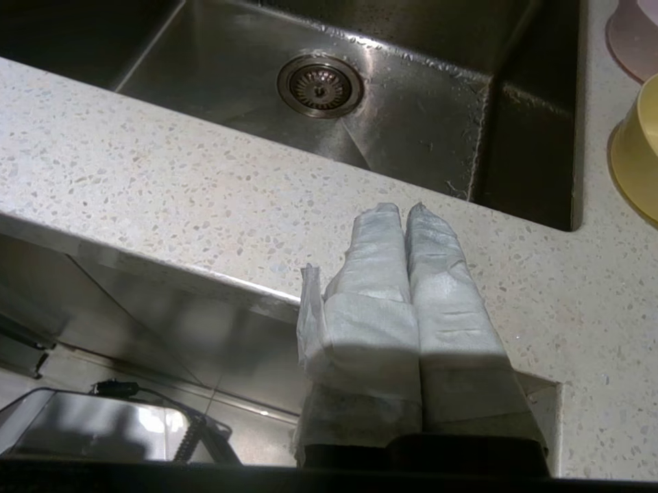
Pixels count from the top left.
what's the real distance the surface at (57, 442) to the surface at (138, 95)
~0.559m
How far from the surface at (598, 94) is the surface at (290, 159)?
~0.253m
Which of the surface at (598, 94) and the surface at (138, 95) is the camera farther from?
The surface at (138, 95)
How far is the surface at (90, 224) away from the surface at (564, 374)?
~0.274m
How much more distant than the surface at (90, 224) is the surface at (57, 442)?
~0.473m
